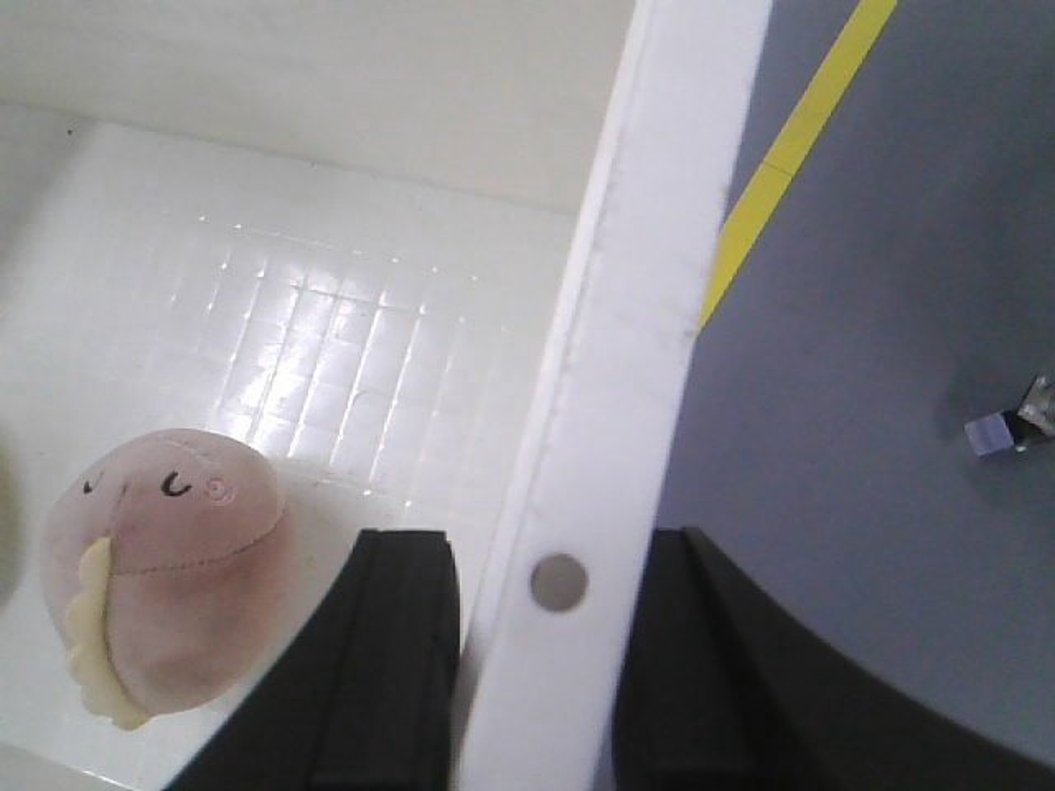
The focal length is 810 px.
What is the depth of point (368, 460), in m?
0.321
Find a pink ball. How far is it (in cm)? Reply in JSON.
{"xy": [167, 613], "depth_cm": 25.0}
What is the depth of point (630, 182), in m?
0.101
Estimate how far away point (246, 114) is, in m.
0.323
